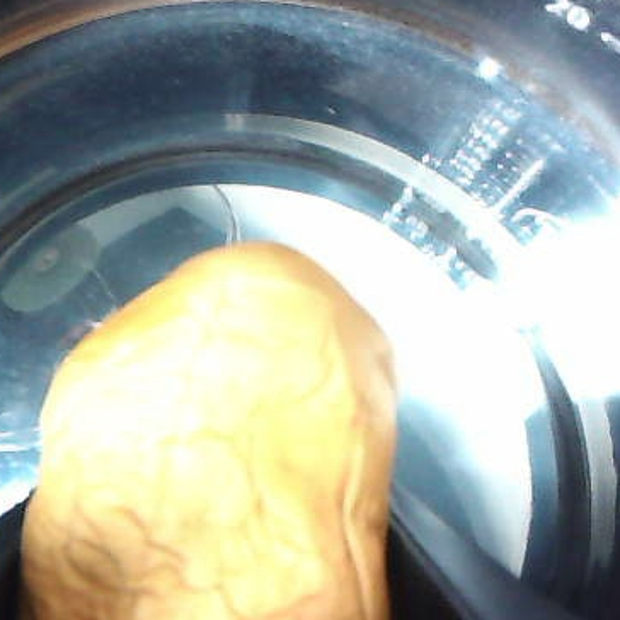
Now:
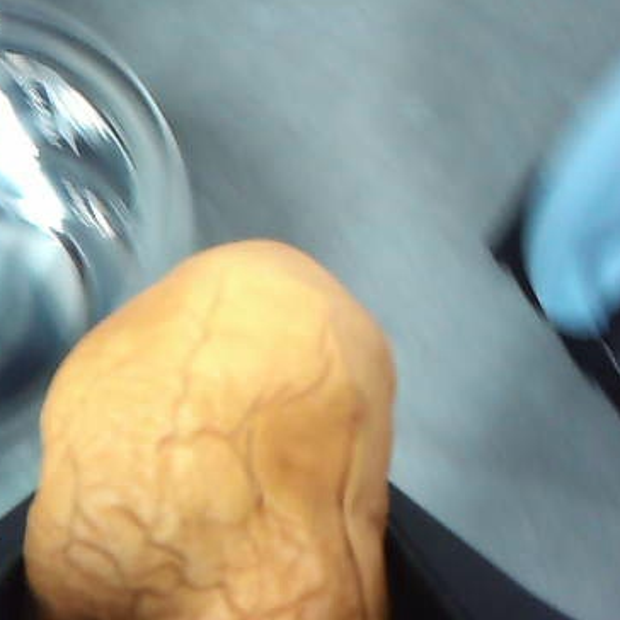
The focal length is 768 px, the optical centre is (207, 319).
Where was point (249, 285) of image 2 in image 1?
moved
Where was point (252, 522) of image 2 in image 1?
moved
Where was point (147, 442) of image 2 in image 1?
moved
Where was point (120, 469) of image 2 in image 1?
moved
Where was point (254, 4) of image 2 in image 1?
out of view
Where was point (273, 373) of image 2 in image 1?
moved
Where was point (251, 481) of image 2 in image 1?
moved
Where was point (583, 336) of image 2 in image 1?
out of view
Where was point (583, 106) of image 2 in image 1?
out of view
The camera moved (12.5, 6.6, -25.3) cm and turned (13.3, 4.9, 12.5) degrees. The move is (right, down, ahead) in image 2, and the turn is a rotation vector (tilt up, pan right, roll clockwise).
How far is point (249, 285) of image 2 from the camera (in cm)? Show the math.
Same point in image 1: it moved, so can't triangulate
Depth: about 9.9 cm
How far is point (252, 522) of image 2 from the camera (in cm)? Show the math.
Same point in image 1: it moved, so can't triangulate
Depth: about 8.6 cm
